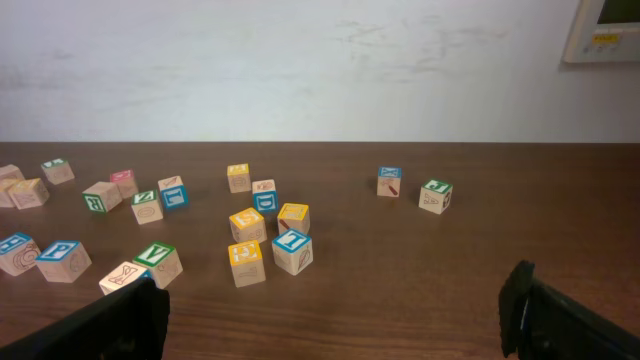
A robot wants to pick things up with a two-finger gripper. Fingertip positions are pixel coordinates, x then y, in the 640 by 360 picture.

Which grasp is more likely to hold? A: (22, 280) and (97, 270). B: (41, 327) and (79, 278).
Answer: A

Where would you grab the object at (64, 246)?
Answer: [[48, 293], [94, 246]]

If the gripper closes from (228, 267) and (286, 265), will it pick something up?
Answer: No

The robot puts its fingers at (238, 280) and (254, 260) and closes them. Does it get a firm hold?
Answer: No

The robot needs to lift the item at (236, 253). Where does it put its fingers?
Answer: [[224, 301], [265, 244]]

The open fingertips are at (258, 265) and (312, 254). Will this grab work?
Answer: No

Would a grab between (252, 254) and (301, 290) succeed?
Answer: No

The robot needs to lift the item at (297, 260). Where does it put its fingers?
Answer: [[270, 243], [318, 276]]

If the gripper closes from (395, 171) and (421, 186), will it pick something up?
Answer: No

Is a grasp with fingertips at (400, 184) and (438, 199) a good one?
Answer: No

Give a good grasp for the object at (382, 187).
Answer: [[372, 180], [407, 194]]

